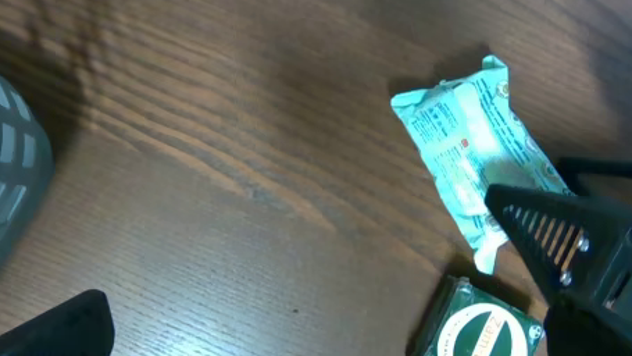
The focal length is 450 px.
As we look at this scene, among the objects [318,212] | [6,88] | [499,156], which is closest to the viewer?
[6,88]

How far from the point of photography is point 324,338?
289mm

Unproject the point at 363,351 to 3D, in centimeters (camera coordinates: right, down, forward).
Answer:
(3.0, 10.9, 29.0)

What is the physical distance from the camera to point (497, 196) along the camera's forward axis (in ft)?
0.835

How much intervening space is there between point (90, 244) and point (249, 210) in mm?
99

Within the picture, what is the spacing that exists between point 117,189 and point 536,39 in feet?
1.012

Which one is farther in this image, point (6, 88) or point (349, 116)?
point (349, 116)

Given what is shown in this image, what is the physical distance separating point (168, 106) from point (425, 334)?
0.719 ft

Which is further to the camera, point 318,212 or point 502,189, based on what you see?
point 318,212

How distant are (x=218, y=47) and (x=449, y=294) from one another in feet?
0.719

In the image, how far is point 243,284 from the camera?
0.288 meters

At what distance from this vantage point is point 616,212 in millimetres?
194

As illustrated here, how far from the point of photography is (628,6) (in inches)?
12.94

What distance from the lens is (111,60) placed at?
296 mm

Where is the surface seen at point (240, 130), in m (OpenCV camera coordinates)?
(-0.049, -0.032, 0.298)

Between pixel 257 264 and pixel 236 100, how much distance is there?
0.354 feet

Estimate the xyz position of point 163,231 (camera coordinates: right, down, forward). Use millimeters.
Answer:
(-96, 33, 288)

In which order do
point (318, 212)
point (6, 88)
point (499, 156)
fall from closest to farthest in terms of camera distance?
point (6, 88), point (499, 156), point (318, 212)

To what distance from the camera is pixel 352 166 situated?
301mm

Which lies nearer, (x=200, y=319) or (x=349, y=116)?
(x=200, y=319)

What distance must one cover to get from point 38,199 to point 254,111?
143mm

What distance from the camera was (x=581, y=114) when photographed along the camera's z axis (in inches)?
12.48

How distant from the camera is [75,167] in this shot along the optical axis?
0.287 metres
